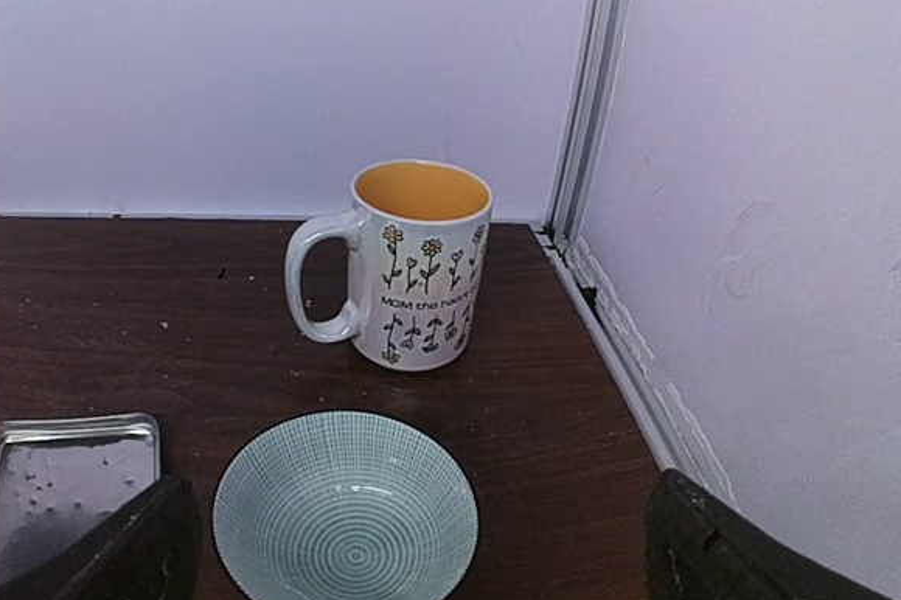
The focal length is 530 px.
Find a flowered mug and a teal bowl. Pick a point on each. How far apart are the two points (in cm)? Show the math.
Flowered mug: at (415, 224), depth ≈ 28.2 cm
Teal bowl: at (344, 509), depth ≈ 23.3 cm
Gap in the image plane ≈ 14.4 cm
Depth gap = 28.2 - 23.3 = 4.9 cm
Total distance = √(gap in the image plane² + depth gap²) = √(14.4² + 4.9²) = 15.2 cm
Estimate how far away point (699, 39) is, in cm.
34.6
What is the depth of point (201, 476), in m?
0.257
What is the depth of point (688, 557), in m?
0.071
